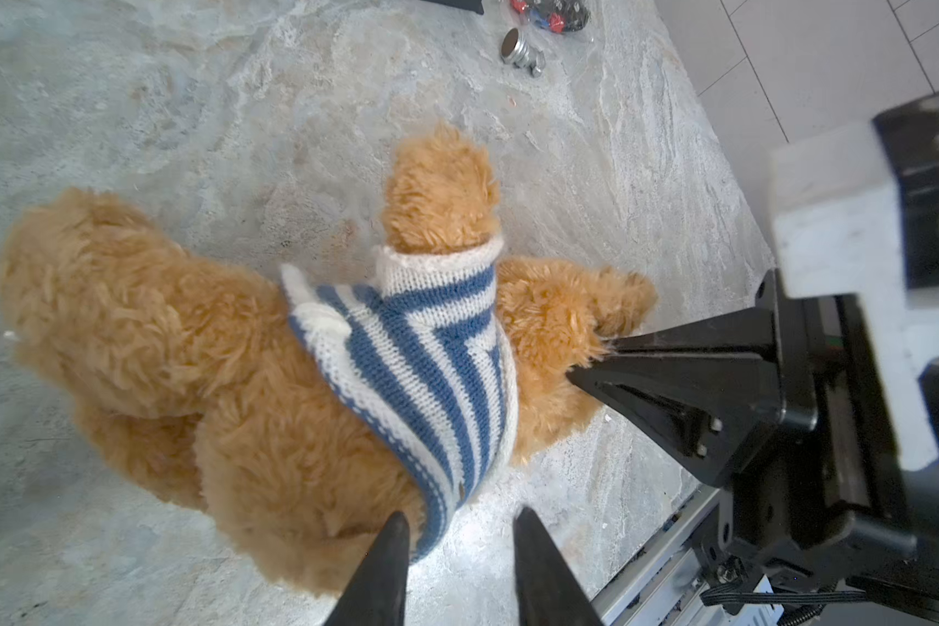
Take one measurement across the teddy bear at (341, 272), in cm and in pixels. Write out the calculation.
Real size ≈ 17.9 cm
Opposite edges: (161, 499), (455, 130)
Size in the image = sqrt((455 - 161)^2 + (499 - 130)^2) = 472 px
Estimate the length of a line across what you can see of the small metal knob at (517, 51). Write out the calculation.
Real size ≈ 4.9 cm
Opposite edges: (504, 38), (540, 74)
Size in the image = sqrt((540 - 504)^2 + (74 - 38)^2) = 51 px
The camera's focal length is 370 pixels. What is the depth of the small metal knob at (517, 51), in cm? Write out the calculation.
Depth = focal length * real size / size in the image = 370 * 4.9 / 51 = 35.5 cm
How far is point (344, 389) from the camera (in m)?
0.11
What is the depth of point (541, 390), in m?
0.17
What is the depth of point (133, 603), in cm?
18.6
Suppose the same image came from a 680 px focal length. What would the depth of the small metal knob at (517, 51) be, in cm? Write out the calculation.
Depth = focal length * real size / size in the image = 680 * 4.9 / 51 = 65.3 cm
